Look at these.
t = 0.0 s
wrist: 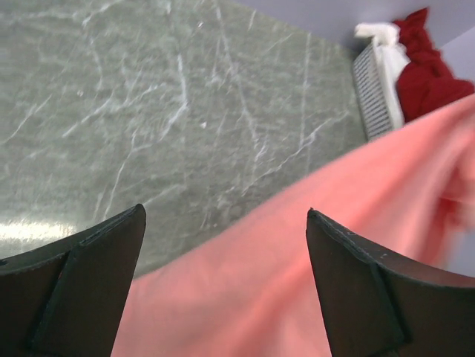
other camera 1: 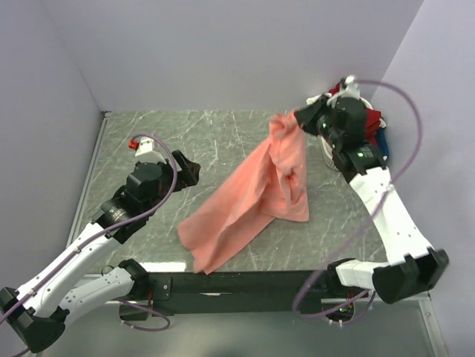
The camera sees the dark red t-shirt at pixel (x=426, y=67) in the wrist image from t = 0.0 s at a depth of 60.8 cm.
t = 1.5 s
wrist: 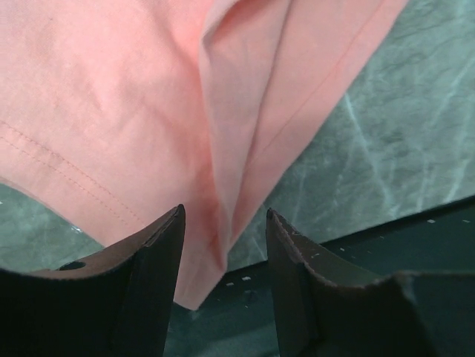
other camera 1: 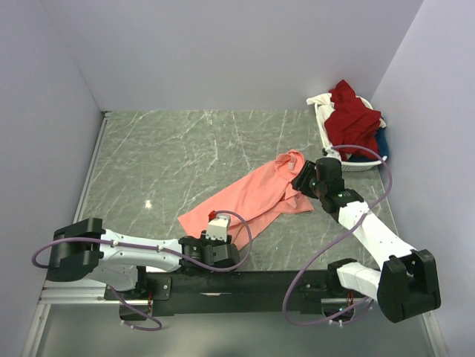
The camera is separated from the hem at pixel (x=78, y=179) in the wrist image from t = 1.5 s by 15.9 cm.
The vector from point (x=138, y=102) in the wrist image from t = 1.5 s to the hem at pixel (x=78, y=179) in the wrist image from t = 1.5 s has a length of 5.5 cm.
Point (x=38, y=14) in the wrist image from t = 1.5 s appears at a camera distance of 13.9 cm.
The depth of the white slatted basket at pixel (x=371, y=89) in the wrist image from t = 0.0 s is 64.3 cm.
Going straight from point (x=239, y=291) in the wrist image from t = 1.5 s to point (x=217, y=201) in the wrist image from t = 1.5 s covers 6.4 cm.
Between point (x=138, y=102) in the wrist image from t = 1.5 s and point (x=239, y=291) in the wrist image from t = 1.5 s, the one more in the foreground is point (x=138, y=102) in the wrist image from t = 1.5 s.
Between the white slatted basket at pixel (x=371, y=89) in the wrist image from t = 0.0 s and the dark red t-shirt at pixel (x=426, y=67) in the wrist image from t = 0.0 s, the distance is 11.5 cm.
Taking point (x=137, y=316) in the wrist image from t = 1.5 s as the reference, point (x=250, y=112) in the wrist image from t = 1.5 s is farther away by 7.3 cm.
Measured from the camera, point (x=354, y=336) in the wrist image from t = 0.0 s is 8.8 cm away.
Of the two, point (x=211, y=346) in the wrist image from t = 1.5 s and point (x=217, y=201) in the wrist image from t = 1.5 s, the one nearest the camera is point (x=217, y=201) in the wrist image from t = 1.5 s.
